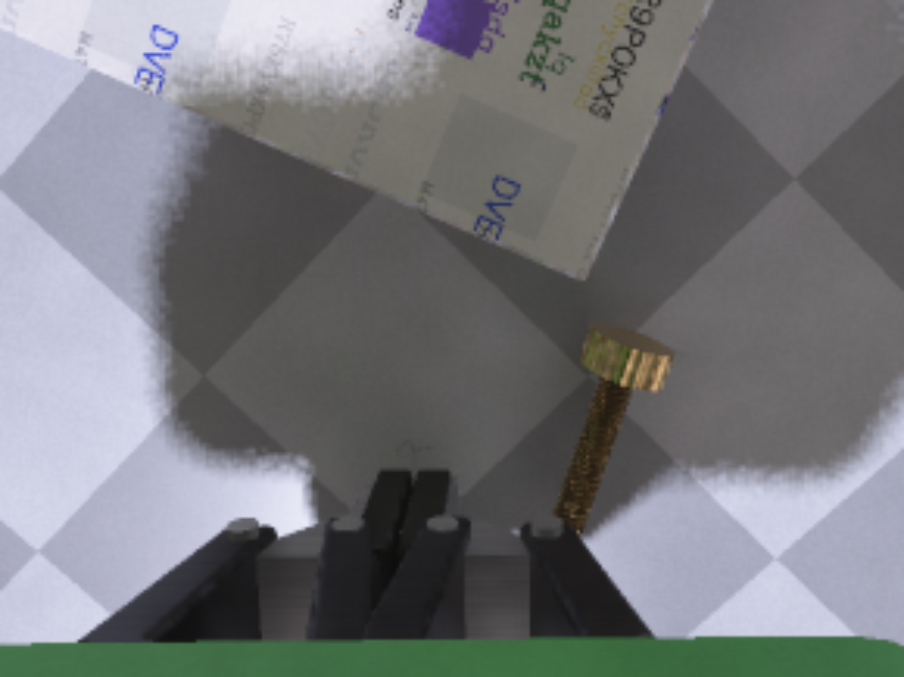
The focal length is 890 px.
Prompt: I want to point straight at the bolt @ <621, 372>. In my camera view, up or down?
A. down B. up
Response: B

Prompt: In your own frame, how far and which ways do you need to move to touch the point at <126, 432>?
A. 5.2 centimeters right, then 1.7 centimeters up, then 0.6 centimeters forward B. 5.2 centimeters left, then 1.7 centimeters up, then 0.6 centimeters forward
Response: B

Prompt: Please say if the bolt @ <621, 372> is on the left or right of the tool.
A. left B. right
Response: B

